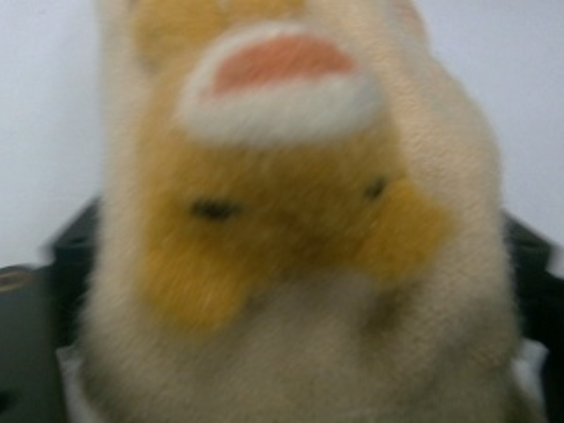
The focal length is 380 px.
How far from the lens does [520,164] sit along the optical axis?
122 millimetres

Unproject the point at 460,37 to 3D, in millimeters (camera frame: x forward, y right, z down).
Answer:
(138, 63, -61)

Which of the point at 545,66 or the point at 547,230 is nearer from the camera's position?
the point at 547,230

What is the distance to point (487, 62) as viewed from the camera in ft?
0.44

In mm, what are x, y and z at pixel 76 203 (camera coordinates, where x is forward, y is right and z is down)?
(108, -60, -2)

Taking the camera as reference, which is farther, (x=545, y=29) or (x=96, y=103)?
(x=545, y=29)

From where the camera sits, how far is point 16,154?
4.42 inches

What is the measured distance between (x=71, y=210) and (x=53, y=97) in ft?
0.14

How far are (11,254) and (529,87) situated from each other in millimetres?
170

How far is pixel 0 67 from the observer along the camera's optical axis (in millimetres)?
123

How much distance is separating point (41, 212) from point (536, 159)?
0.15 meters

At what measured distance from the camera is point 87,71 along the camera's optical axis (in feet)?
0.41

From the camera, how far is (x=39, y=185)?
0.359 feet

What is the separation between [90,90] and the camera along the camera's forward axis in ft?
0.40

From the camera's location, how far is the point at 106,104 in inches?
4.45

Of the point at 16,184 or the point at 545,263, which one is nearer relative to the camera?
the point at 545,263

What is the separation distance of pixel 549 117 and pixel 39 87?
168mm
